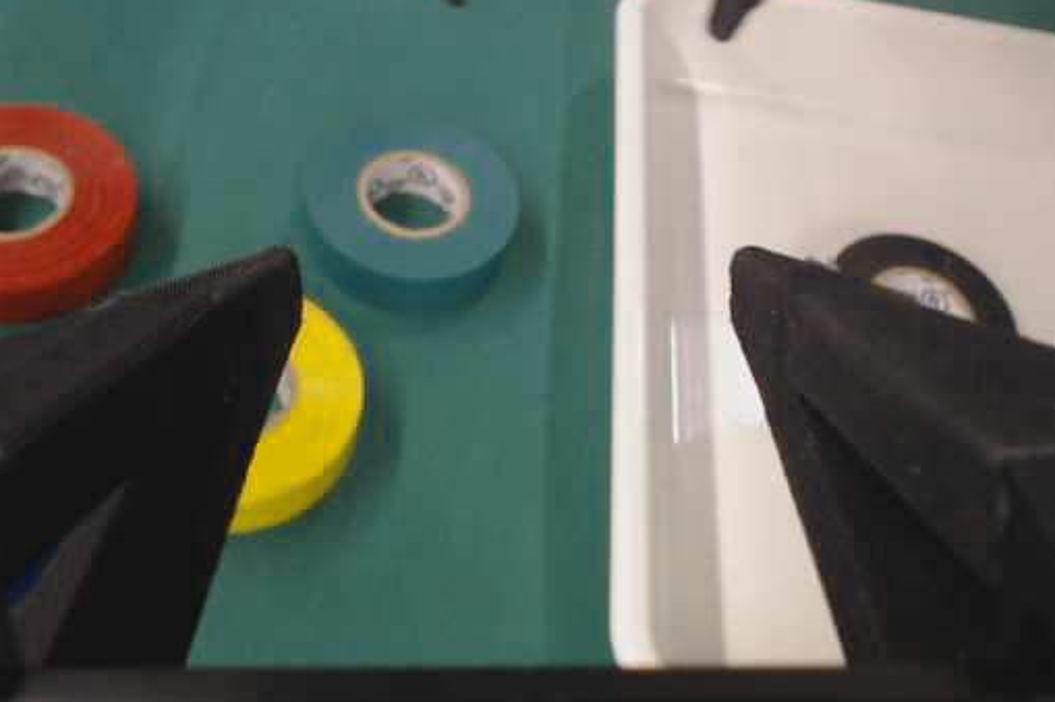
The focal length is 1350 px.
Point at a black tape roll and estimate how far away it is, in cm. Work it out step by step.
Position in the image: (917, 268)
Edges: (852, 243), (1006, 304)
Size in the image = √((1006 − 852)² + (304 − 243)²) = 166 px
Actual size ≈ 5.5 cm
Distance = focal length × actual size ÷ size in the image = 1350 × 5.5 ÷ 166 = 44.7 cm
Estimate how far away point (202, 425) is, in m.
0.129
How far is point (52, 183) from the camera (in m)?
0.424
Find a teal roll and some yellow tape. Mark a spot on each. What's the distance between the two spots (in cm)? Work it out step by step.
Teal roll: pixel (396, 264), depth ≈ 41.8 cm
Yellow tape: pixel (303, 450), depth ≈ 37.2 cm
Gap across the image ≈ 5.5 cm
Depth gap = 41.8 − 37.2 = 4.6 cm
Total distance = √(gap across the image² + depth gap²) = √(5.5² + 4.6²) = 7.2 cm
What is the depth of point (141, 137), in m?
0.451
